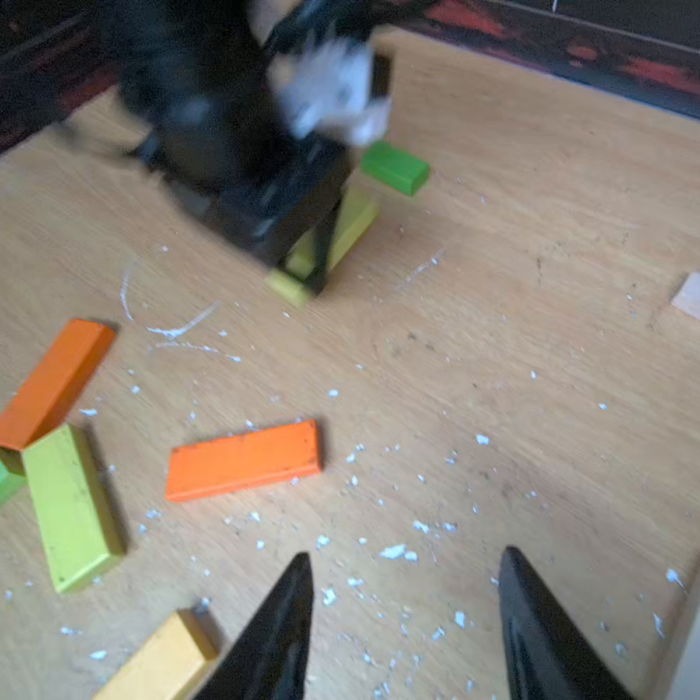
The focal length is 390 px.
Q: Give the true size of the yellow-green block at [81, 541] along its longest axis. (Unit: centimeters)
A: 8.9 cm.
